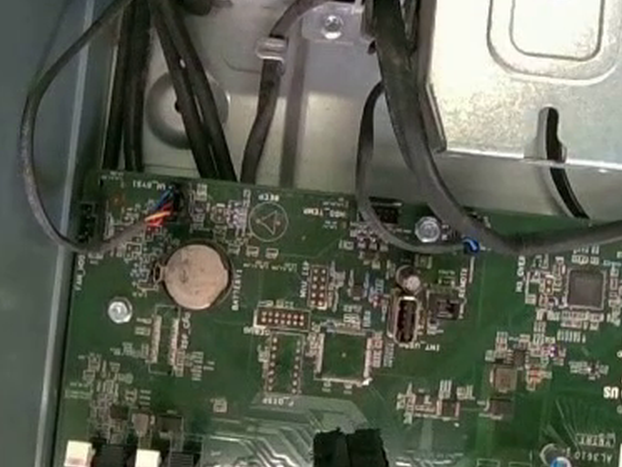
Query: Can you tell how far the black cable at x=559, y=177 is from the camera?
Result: approx. 0.214m
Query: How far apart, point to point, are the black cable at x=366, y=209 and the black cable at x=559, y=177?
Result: approx. 0.065m
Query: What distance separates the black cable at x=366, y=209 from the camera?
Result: approx. 0.203m
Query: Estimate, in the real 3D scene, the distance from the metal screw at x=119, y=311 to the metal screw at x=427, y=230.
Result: approx. 0.100m
